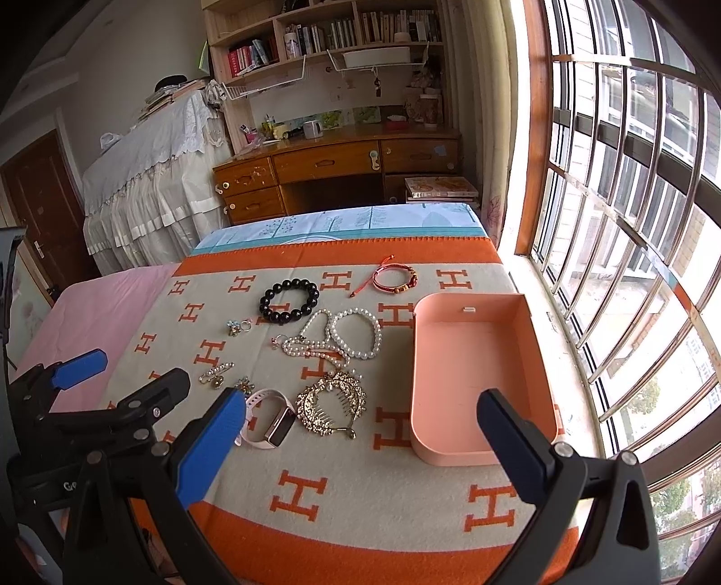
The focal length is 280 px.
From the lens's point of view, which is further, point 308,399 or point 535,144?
point 535,144

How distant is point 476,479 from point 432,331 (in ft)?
0.57

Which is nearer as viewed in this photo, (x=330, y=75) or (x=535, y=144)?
(x=535, y=144)

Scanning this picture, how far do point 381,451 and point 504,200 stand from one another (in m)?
0.73

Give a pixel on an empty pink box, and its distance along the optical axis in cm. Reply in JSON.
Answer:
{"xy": [478, 374], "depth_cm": 26.8}

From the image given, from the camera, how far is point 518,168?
1.929 ft

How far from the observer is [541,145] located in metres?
0.64

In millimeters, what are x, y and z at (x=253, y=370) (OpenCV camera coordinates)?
(-133, 75, 316)

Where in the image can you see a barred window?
[631,225]

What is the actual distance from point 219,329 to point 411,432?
31.6cm

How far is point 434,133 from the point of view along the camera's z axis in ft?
3.12

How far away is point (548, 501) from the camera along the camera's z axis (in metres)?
0.04

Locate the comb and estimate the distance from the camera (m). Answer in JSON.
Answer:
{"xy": [331, 401], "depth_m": 0.277}

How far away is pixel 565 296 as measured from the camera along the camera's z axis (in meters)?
0.73

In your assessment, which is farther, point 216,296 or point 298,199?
point 298,199

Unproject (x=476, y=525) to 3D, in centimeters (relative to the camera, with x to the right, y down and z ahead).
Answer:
(9.8, 18.3, 16.5)

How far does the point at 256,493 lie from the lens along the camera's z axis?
20.9 centimetres

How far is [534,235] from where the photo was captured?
34.96 inches

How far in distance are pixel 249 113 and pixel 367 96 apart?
2.399 feet

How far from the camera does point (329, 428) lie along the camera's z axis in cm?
25.3
